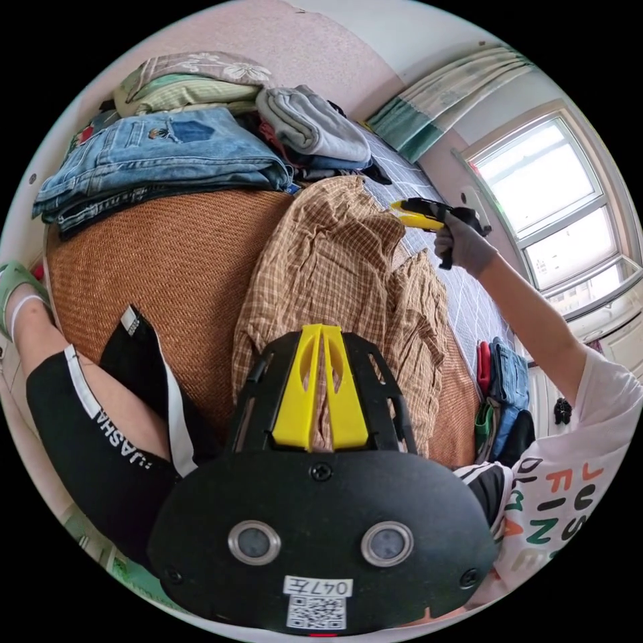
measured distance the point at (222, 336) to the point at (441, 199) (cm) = 198.1
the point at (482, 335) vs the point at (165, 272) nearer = point at (165, 272)
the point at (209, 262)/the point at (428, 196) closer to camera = point at (209, 262)
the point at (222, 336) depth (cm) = 19.0
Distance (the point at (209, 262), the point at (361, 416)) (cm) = 23.0
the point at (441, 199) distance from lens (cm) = 127.9
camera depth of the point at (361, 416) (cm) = 6.8
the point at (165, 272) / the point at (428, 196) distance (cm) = 149.9
